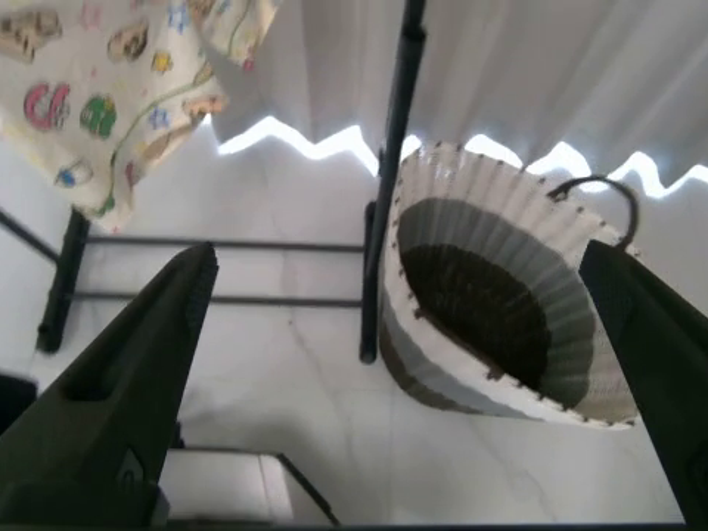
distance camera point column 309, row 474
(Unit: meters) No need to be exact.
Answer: It's about 1.04 m away.
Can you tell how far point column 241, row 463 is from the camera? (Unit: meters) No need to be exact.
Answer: The camera is 0.80 m from point column 241, row 463.
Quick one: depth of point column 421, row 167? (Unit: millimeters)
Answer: Approximately 871 mm.
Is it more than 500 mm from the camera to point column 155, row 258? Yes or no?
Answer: Yes
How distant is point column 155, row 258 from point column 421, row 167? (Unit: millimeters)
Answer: Best guess: 711 mm.
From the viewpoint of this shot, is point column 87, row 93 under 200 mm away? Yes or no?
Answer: No
